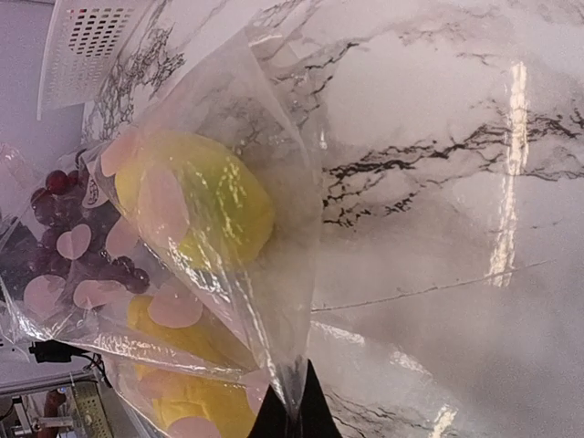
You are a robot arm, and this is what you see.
**Report the point-to-point distance between the surface at x=135, y=40 and the surface at x=394, y=110. Give it in cm. Number only.**
34.7

**does the surface at x=292, y=94 exceed 20 cm in distance from the camera**
Nope

**What is the distance between the camera and the surface at x=135, y=40, in cm? Number only.**
30.7

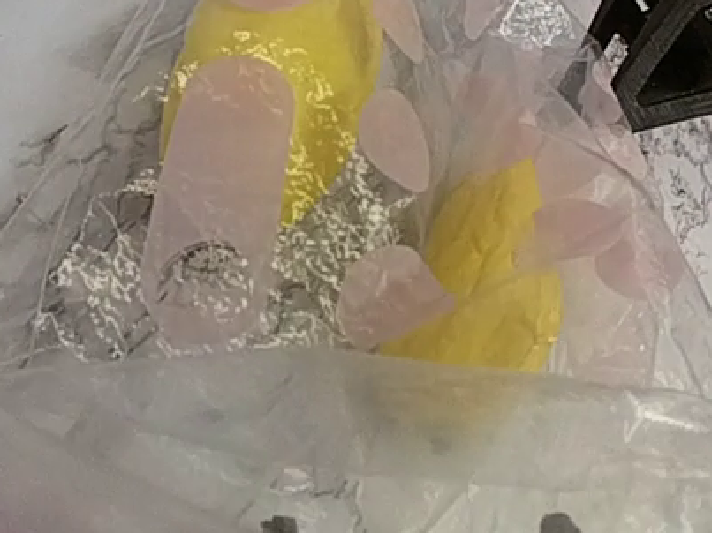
**Report the point-to-point distance between the surface at x=53, y=223 and the surface at x=69, y=468. Give it in cm. Number only.**
6.4

**does the surface at x=75, y=173 exceed 12 cm in distance from the camera**
Yep

**What is the distance between the camera and the surface at x=85, y=124, in cm? Number only.**
16.4

